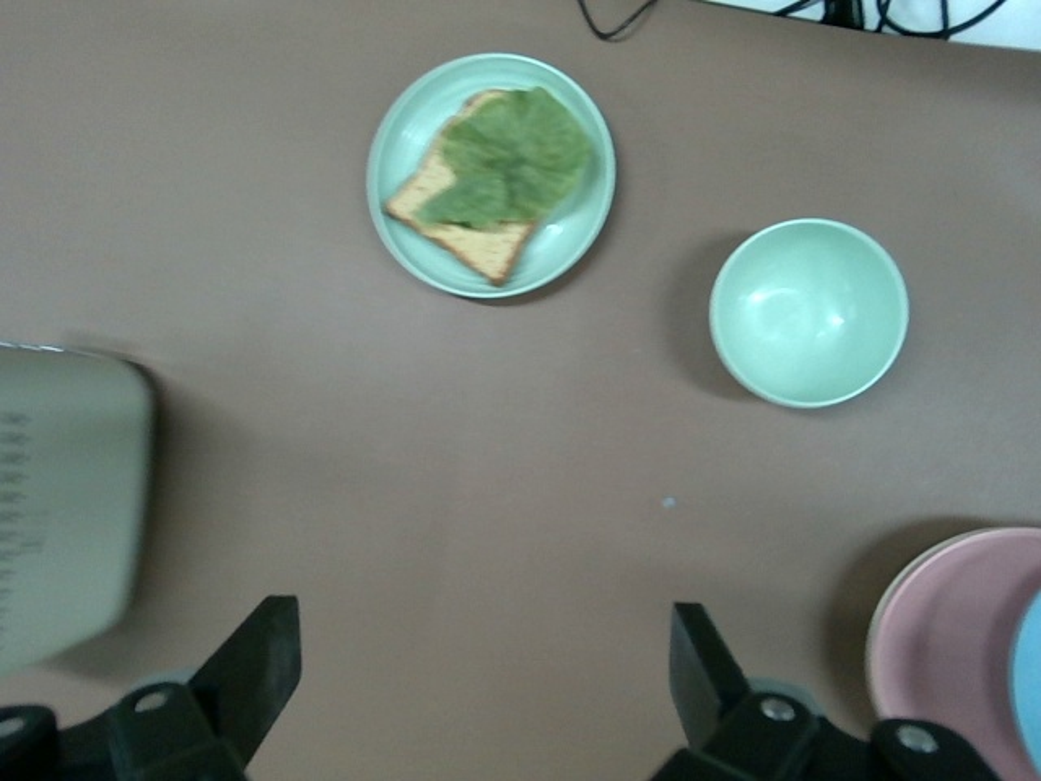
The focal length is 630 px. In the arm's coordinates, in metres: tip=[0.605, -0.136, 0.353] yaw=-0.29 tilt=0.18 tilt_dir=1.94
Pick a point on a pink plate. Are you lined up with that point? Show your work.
Pink plate: pixel (945, 625)
Where the gripper would land: (562, 494)
Gap right in the picture ≈ 0.277 m
Gap up in the picture ≈ -0.094 m
Picture right, in the arm's axes = (cos(yaw), sin(yaw)) = (cos(-0.29), sin(-0.29)) = (0.958, -0.286)
Picture up, in the arm's axes = (-sin(yaw), cos(yaw)) = (0.286, 0.958)
Move = gap right × picture right + gap up × picture up = 0.277 × (0.958, -0.286) + (-0.094) × (0.286, 0.958) = (0.238, -0.169) m
Target = tip + move = (0.605, -0.136) + (0.238, -0.169) = (0.843, -0.305) m
Distance to move = √(0.238² + (-0.169)²) = 0.292 m
Lined up (within 0.02 m)? 0.292 ≥ 0.02, so no
